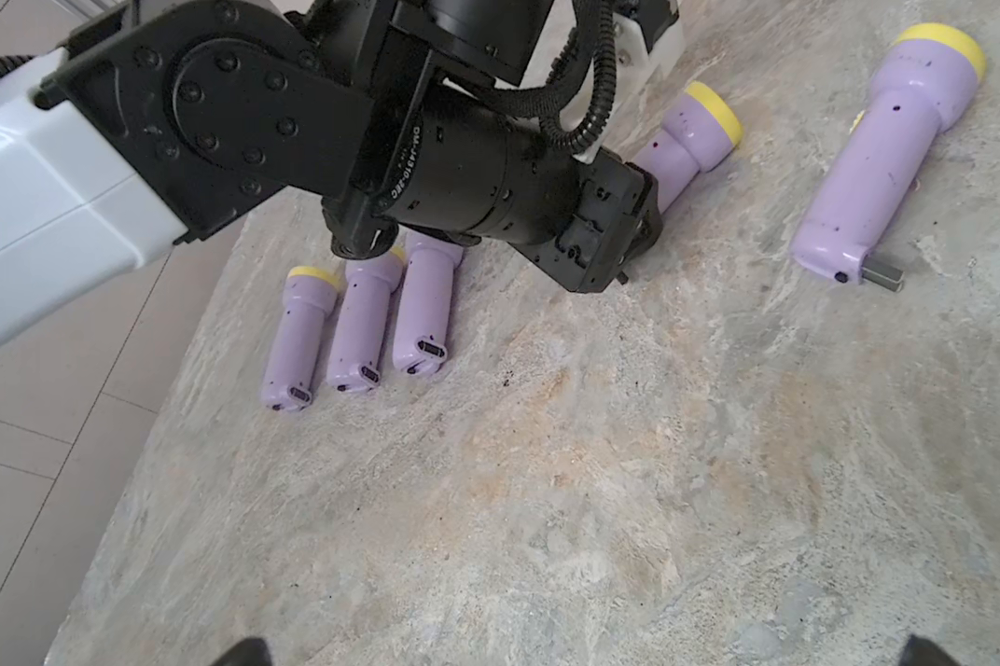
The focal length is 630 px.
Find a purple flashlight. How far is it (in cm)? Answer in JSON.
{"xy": [935, 66], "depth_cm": 29.8}
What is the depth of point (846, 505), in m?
0.272
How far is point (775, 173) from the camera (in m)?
0.372
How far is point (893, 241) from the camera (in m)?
0.314
